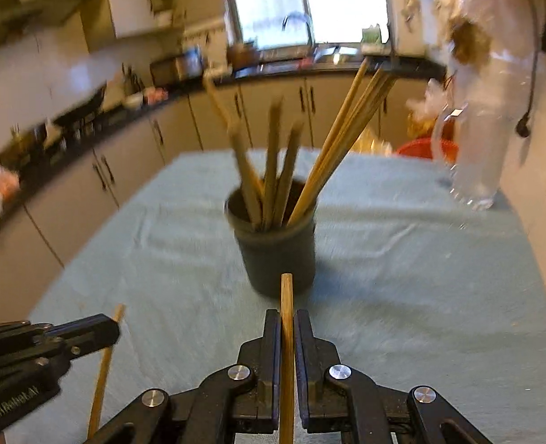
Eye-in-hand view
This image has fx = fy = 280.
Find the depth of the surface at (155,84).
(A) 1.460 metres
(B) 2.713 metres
(A)
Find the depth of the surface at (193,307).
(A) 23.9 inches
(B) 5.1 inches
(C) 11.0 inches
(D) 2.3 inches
(C)
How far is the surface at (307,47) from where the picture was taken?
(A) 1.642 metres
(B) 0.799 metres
(A)
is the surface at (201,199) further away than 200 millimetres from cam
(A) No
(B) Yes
(B)
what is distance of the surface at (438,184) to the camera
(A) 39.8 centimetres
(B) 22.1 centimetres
(A)
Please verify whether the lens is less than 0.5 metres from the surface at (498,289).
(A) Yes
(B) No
(A)
